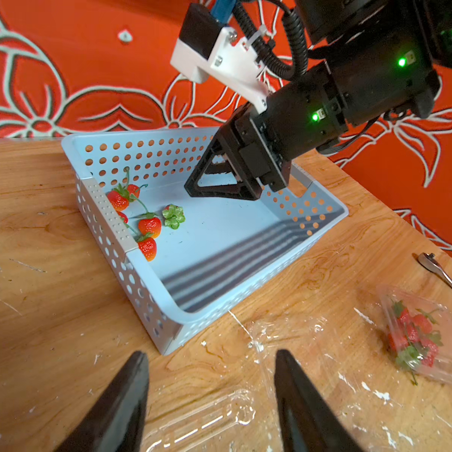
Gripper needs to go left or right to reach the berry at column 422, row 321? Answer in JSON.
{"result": "right"}

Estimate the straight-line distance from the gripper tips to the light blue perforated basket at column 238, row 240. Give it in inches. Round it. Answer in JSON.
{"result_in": 10}

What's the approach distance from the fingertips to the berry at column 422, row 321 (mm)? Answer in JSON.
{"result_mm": 156}

